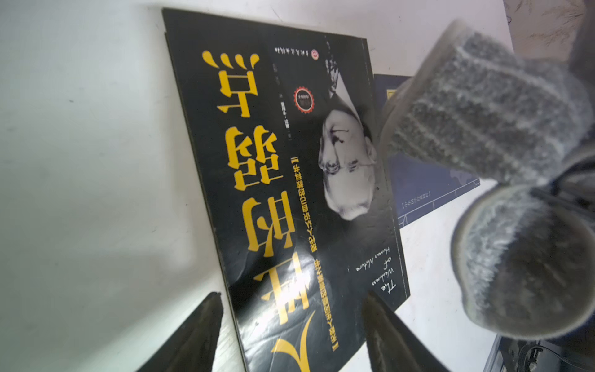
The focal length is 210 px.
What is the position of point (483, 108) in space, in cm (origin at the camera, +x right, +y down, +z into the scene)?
(7.2, -2.7, 7.9)

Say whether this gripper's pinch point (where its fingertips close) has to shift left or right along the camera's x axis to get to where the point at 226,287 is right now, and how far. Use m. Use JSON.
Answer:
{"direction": "left", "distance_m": 0.040}

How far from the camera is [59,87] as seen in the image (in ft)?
0.291

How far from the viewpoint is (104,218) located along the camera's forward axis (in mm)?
95

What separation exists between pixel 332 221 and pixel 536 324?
102 millimetres

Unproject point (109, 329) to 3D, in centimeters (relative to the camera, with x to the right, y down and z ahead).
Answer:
(-8.6, 6.3, 9.6)

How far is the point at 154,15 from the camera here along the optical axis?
10.5 cm

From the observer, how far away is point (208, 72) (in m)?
0.115

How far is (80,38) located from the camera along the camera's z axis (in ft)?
0.302

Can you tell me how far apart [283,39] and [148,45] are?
0.256ft

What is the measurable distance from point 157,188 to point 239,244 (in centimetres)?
5.1

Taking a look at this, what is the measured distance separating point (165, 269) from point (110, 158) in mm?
56

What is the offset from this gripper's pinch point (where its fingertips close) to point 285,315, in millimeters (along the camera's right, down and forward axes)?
(-7, 29, 39)

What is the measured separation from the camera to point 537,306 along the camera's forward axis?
8.4 cm

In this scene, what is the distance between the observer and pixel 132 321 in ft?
0.329

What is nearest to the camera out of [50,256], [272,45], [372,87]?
[50,256]

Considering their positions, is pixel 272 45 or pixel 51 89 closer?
pixel 51 89

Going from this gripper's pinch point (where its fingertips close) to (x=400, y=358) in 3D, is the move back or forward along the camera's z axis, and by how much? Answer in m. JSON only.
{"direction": "back", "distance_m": 0.031}

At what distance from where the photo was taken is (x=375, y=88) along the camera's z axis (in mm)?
179

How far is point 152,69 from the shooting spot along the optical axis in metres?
0.104

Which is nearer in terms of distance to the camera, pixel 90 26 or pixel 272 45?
pixel 90 26

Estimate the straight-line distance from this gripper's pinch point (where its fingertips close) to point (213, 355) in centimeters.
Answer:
3.8

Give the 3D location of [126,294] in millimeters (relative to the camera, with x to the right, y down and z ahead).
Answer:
(-81, 49, 99)

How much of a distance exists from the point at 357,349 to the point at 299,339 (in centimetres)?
5.7

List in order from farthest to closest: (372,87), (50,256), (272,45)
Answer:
(372,87) → (272,45) → (50,256)

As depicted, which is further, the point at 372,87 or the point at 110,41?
the point at 372,87
